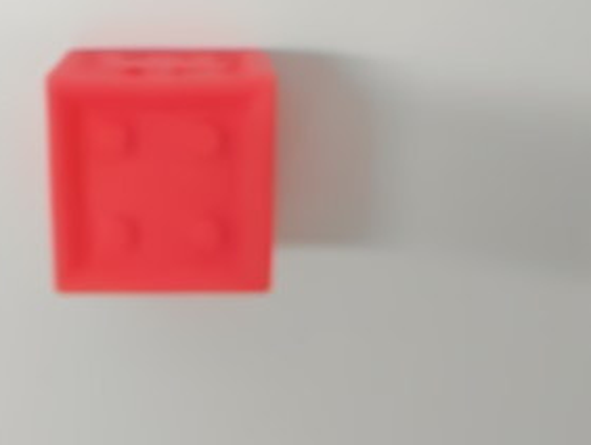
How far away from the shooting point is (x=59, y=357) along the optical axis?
311 millimetres

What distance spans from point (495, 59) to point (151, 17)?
9.5 centimetres

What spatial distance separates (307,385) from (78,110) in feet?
0.394

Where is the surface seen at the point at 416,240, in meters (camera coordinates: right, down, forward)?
(0.035, 0.005, 0.313)

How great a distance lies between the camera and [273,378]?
32.0cm

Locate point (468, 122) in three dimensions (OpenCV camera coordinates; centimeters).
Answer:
(4.8, -2.8, 30.5)

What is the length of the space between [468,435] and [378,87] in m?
0.111

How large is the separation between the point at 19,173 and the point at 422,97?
4.53 inches

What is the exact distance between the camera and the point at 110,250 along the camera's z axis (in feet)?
0.836

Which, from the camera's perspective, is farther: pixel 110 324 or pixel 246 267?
pixel 110 324

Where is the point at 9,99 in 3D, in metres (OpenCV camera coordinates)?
(-0.079, -0.034, 0.290)

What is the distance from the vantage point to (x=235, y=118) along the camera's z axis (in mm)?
253

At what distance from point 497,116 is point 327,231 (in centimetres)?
5.7

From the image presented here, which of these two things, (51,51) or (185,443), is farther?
(185,443)

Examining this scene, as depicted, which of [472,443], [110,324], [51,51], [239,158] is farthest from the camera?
[472,443]

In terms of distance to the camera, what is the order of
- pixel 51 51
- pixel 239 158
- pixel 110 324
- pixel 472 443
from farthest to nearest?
1. pixel 472 443
2. pixel 110 324
3. pixel 51 51
4. pixel 239 158

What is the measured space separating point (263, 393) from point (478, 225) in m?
0.081

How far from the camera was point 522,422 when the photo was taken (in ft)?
1.088

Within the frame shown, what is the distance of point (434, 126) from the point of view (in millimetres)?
305

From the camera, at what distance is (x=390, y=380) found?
1.062 feet

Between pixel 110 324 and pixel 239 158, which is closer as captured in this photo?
pixel 239 158

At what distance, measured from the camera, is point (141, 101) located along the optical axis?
0.813 feet

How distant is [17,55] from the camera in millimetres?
287
